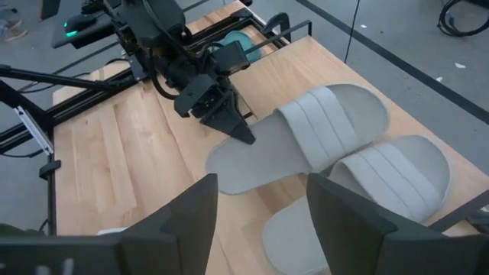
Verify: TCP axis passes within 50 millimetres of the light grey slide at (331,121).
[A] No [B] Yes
[A] No
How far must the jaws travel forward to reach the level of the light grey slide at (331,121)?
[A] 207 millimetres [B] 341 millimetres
[A] 207 millimetres
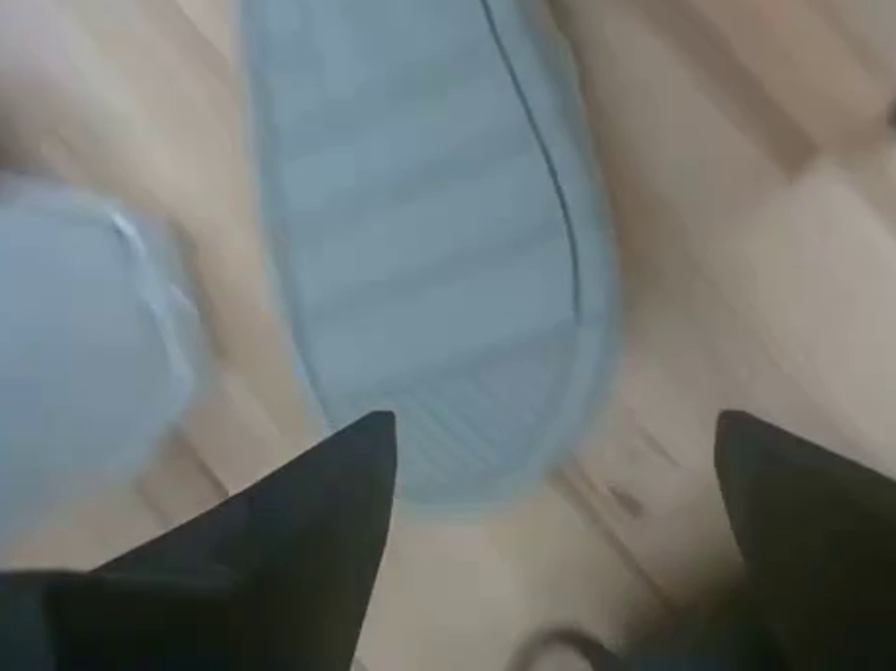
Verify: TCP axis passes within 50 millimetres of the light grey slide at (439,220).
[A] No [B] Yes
[B] Yes
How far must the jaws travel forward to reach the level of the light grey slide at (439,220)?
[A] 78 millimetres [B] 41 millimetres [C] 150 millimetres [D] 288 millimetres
[A] 78 millimetres
